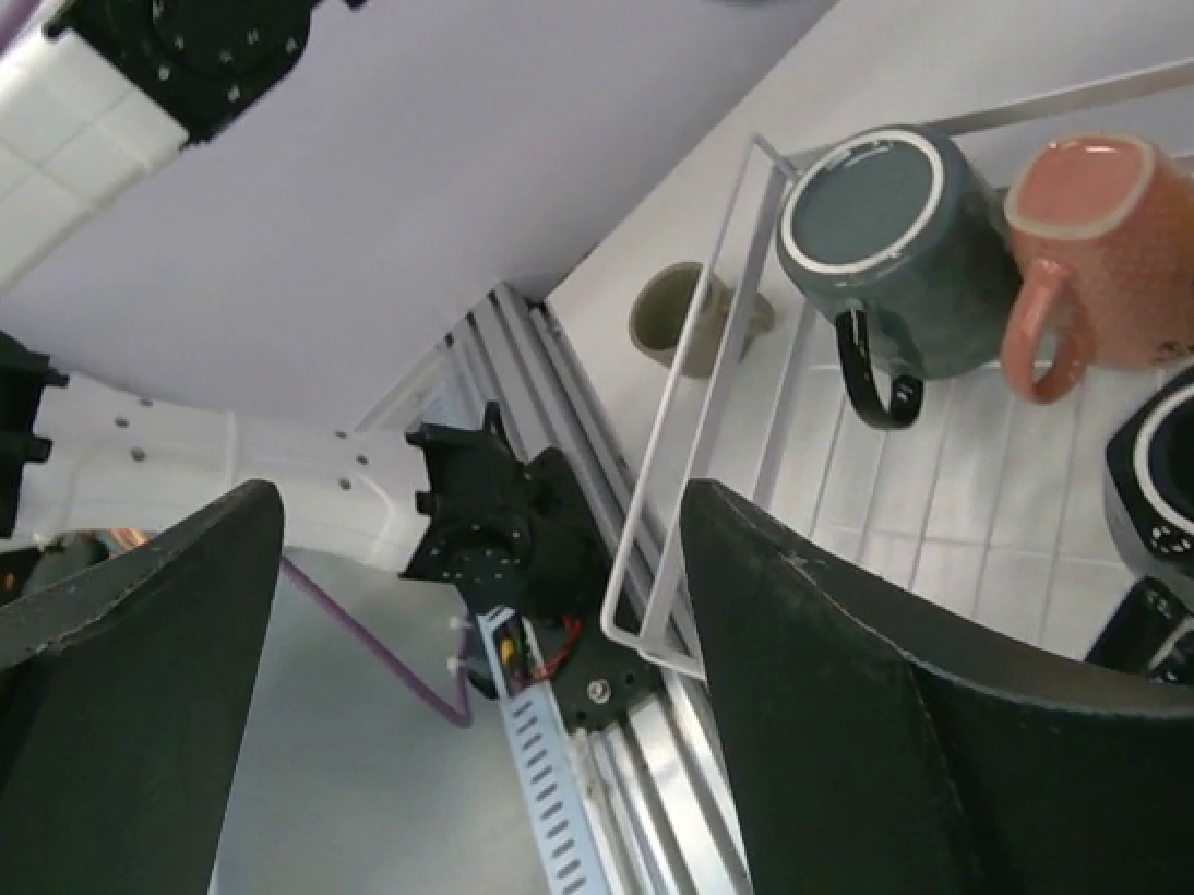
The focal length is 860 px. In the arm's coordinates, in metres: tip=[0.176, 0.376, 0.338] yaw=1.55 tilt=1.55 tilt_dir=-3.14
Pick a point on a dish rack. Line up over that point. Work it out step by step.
Dish rack: at (970, 507)
Spot straight below the gripper: (1050, 795)
Offset right in the picture ≈ 0.011 m, ignoring height (the point only appears left of the landing spot because of the viewpoint)
Offset up in the picture ≈ 0.122 m
Picture right, in the arm's axes = (cos(yaw), sin(yaw)) = (cos(1.55), sin(1.55)) = (0.021, 1.000)
Picture up, in the arm's axes = (-sin(yaw), cos(yaw)) = (-1.000, 0.021)
Move = offset right × picture right + offset up × picture up = 0.011 × (0.021, 1.000) + 0.122 × (-1.000, 0.021) = (-0.122, 0.014) m
New position = tip + move = (0.176, 0.376) + (-0.122, 0.014) = (0.054, 0.390) m
Length of the move = √((-0.122)² + 0.014²) = 0.123 m
Already lined up (within 0.02 m)? 0.123 ≥ 0.02, so no
